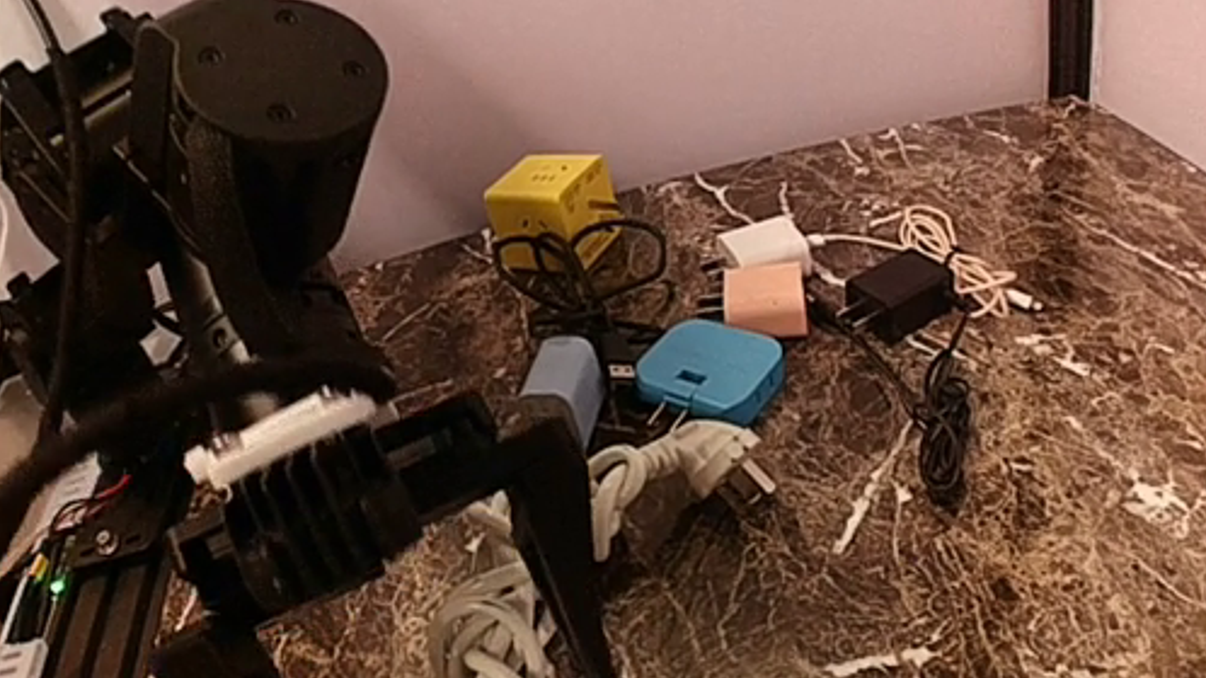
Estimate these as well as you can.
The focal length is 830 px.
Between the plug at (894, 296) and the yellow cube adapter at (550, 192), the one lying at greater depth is the yellow cube adapter.
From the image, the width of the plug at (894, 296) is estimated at 3.9 centimeters.
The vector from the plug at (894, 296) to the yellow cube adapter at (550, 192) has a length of 21.4 centimeters.
